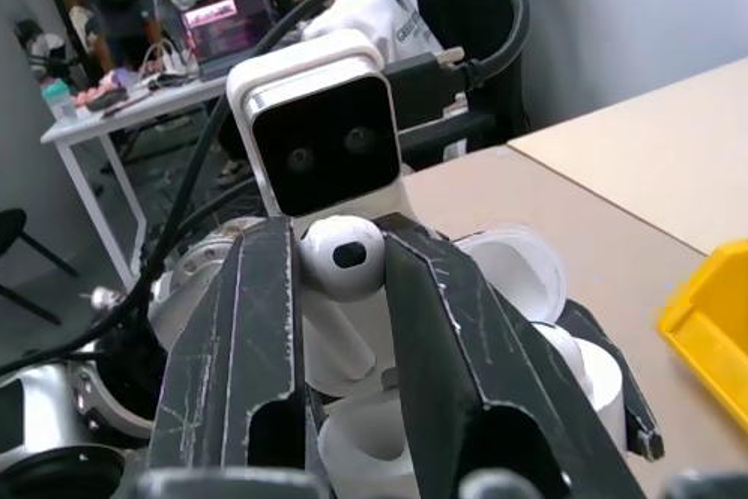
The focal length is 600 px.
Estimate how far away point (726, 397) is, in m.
0.304
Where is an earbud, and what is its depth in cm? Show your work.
Location: (343, 247)
Endpoints: (341, 217), (341, 301)
Apparent size = 301 − 217 = 84 px
Real size ≈ 1.4 cm
Depth = focal length × real size / apparent size = 600 × 1.4 / 84 = 10.0 cm
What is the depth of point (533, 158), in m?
0.703
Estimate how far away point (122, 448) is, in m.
0.295
